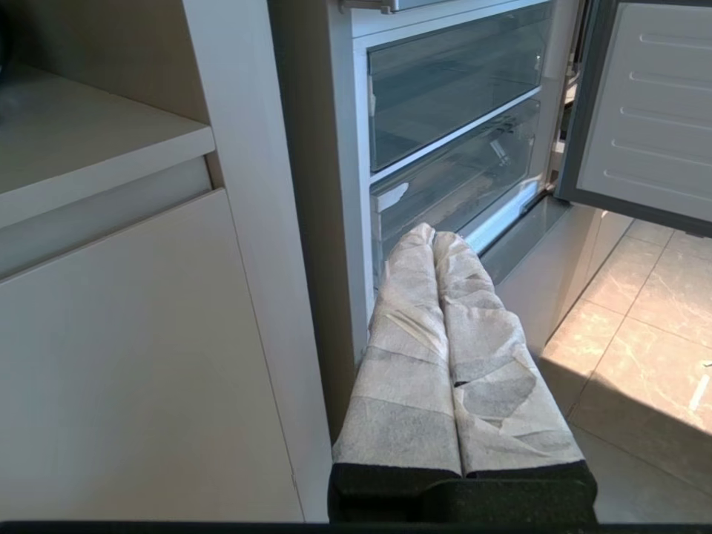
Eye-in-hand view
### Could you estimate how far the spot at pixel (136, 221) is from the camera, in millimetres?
333 mm.

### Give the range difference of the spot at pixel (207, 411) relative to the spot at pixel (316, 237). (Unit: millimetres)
-108 mm.

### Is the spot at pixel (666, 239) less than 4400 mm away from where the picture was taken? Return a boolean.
True

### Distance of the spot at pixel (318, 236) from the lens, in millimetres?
537 mm.

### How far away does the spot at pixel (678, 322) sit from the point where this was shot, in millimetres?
1579 mm.

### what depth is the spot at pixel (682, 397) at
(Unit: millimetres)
1357 mm.

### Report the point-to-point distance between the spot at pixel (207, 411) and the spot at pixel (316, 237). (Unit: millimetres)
212 mm.

